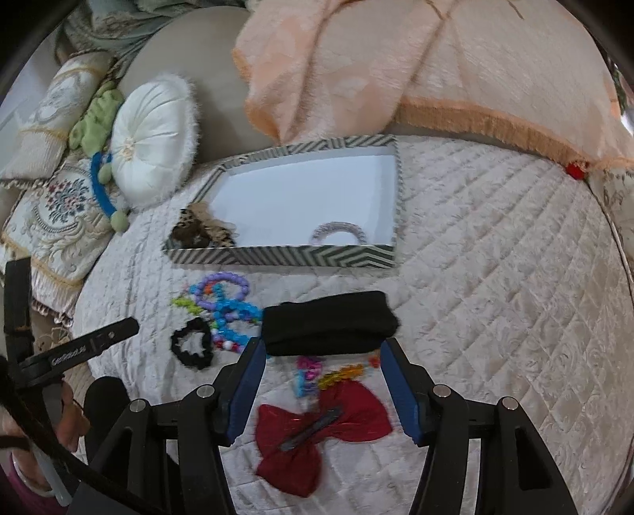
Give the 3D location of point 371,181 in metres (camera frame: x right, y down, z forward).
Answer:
(0.073, -0.138, 0.312)

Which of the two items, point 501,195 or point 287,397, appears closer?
point 287,397

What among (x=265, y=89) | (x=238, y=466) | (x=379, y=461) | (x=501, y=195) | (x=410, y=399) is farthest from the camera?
(x=265, y=89)

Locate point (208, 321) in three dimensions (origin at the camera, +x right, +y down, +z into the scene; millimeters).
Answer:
(-123, 44, 251)

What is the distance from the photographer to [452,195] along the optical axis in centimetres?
26.3

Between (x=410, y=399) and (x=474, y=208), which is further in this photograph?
(x=474, y=208)

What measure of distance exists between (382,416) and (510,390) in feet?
0.36

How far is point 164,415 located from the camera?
0.06m

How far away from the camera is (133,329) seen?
187 mm

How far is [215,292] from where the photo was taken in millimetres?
268

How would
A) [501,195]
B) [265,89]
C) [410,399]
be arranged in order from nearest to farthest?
[410,399]
[501,195]
[265,89]

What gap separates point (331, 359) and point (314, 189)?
0.24 metres

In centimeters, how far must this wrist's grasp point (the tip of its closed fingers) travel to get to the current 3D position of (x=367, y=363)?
7.4

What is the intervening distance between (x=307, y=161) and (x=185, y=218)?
226 mm

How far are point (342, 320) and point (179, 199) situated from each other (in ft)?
1.68

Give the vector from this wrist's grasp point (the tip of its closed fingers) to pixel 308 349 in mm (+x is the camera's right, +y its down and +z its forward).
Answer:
(-9, 15, 50)

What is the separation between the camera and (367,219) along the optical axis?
0.899ft

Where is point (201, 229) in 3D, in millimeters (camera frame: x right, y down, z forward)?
(-177, -78, 332)

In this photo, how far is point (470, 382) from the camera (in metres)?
0.15

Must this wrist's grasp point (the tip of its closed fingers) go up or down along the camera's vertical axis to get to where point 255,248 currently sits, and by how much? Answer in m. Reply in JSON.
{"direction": "up", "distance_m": 0.071}

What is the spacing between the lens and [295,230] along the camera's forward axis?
11.67 inches

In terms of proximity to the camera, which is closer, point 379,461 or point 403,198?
point 379,461

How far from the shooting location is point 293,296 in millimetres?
247

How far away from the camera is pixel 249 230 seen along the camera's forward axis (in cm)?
32.3

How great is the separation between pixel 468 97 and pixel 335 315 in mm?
400

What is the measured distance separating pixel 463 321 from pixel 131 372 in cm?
40.2

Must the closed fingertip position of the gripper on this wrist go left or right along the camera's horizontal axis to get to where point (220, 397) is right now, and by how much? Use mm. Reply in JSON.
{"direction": "left", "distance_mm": 35}
